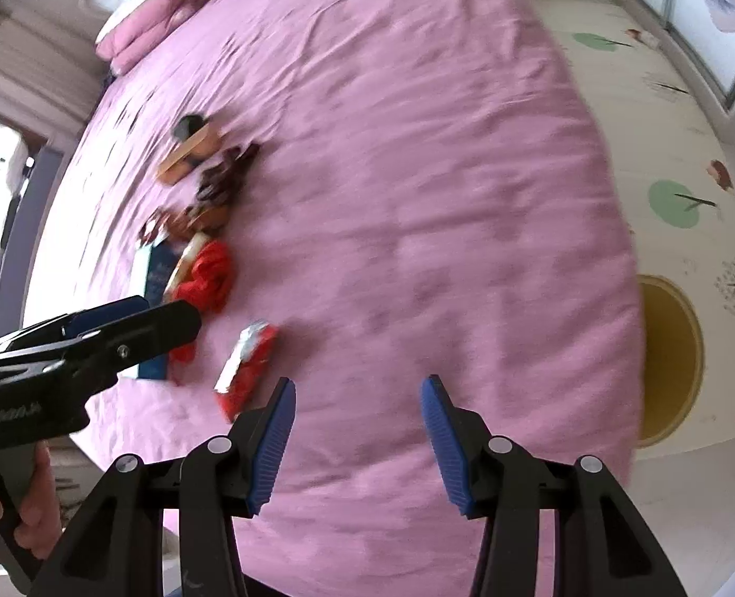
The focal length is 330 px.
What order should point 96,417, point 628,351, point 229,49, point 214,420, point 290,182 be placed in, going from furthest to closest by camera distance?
point 229,49
point 96,417
point 290,182
point 214,420
point 628,351

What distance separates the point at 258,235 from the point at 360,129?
16.0cm

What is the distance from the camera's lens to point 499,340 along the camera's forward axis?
8.95 inches

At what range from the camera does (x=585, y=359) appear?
0.201m

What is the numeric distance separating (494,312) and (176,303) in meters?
0.211

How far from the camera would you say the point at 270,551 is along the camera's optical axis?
23.3 centimetres

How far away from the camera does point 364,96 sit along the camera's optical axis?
1.077 ft

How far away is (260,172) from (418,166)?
0.635ft

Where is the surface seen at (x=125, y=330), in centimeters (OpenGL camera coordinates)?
(-8.4, -1.1, -8.9)

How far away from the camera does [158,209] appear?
413 millimetres

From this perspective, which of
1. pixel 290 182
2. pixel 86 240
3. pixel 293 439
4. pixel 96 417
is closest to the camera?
pixel 293 439

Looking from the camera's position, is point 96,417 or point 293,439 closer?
point 293,439

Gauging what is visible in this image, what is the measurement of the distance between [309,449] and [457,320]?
0.540 feet

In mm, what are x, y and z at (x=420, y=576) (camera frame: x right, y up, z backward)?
(45, -223, -185)

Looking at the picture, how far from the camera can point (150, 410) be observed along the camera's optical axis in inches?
13.68

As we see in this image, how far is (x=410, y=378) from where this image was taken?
0.242 meters

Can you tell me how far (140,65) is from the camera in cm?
95.6

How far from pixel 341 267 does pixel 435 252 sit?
8.4 cm

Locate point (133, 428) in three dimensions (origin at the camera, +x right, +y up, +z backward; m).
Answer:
(-0.345, -0.192, -0.358)

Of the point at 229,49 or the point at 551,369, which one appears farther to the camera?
the point at 229,49

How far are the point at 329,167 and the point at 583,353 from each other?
0.965 ft

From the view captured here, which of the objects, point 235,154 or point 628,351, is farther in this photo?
point 235,154

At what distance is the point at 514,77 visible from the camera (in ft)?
0.885
